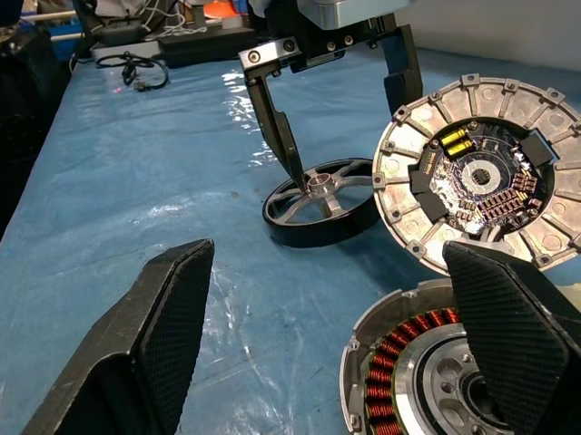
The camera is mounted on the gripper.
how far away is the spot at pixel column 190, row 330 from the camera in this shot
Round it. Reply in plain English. 3 inches, roughly.
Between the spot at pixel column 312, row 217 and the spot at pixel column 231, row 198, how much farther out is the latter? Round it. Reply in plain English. It's 2 inches farther away.
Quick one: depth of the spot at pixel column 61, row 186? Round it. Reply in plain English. The camera is 13 inches from the spot at pixel column 61, row 186.
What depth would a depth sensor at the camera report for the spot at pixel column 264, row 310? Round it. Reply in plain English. Maybe 7 inches.
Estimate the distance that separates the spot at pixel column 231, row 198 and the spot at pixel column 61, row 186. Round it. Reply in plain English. Close to 7 inches.
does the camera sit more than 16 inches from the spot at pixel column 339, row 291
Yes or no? no
